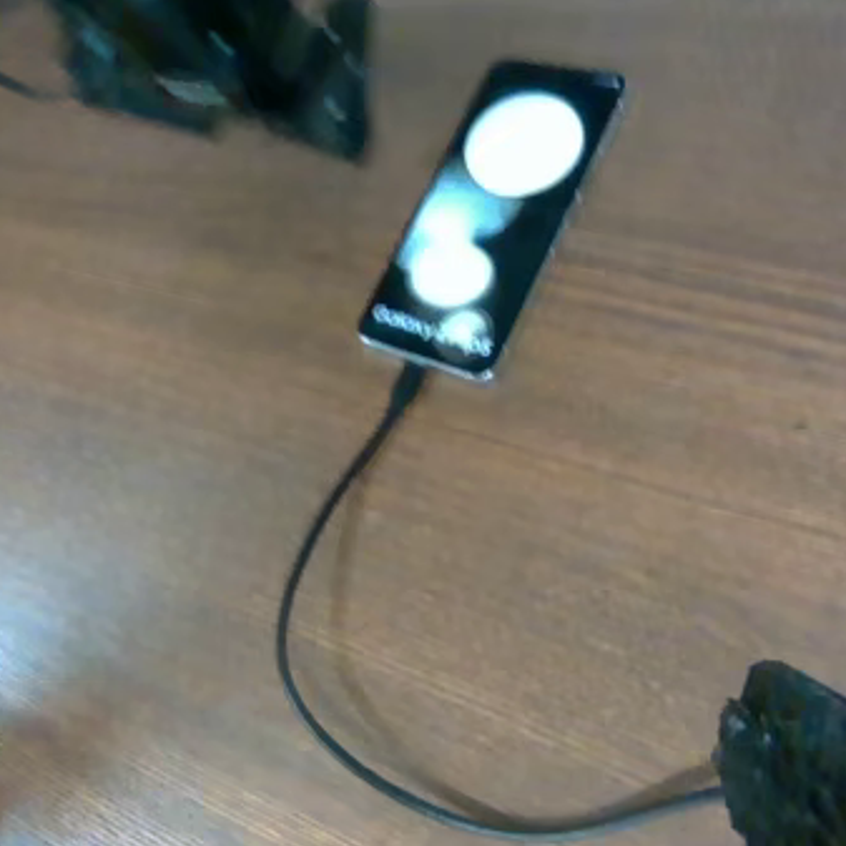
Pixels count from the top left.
Query: Tell me the distance from the viewpoint to the phone. Measure in cm.
Result: Roughly 38.3 centimeters.
Query: Sideways adjustment for the phone in cm?
Result: Best guess: 5.7 centimeters right.
